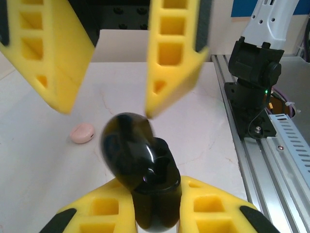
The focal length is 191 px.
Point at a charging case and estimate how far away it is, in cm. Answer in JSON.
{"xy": [82, 132], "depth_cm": 38.1}
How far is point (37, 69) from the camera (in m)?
0.09
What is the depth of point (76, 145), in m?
0.38
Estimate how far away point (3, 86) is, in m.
0.59
